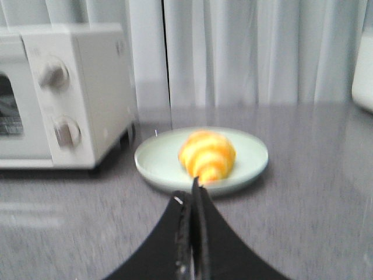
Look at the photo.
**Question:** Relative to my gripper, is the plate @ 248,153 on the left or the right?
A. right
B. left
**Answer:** A

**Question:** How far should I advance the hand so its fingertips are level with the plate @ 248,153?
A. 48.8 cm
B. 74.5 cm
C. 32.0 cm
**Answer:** C

